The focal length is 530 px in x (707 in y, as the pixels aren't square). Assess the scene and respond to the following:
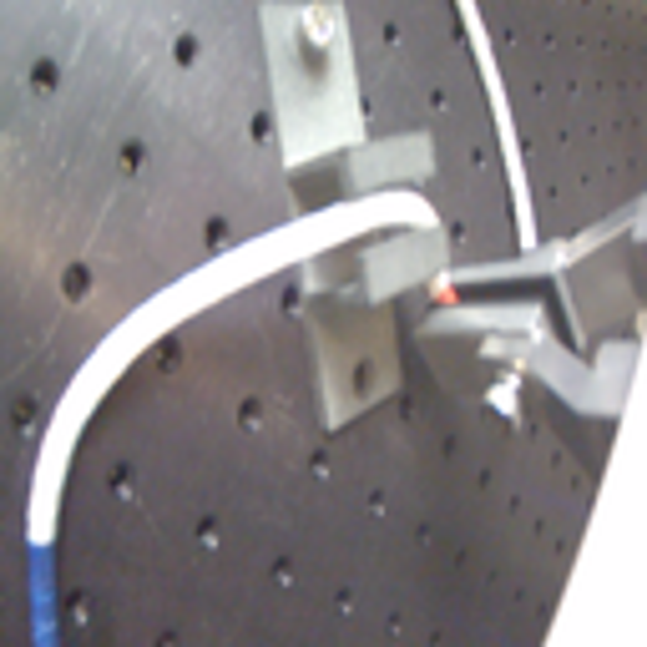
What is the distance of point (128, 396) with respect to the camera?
113 mm

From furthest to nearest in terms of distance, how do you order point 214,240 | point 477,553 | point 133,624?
point 477,553
point 214,240
point 133,624

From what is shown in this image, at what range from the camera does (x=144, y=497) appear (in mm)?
115

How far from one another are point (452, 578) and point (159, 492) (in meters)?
0.11

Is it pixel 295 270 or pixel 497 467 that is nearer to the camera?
pixel 295 270

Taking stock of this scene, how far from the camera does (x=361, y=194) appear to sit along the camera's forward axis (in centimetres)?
11.8

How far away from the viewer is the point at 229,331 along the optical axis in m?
0.13

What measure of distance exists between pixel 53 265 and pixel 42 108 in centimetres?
2.6

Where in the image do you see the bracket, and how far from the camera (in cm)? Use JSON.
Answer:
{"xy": [341, 255], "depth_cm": 14.4}

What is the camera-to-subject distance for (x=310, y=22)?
0.13m

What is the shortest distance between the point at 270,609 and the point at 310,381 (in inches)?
1.90

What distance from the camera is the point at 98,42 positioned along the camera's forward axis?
0.11m

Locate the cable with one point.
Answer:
(179,315)

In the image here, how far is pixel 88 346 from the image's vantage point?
10.8 cm

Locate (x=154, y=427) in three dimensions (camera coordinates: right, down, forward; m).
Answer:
(-0.040, 0.017, 0.117)

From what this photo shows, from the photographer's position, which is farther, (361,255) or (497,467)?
(497,467)

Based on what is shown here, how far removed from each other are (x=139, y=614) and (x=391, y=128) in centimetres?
12.6

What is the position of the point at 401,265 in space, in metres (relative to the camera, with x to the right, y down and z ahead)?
(0.017, -0.011, 0.124)

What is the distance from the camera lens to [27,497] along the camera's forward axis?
0.10 meters
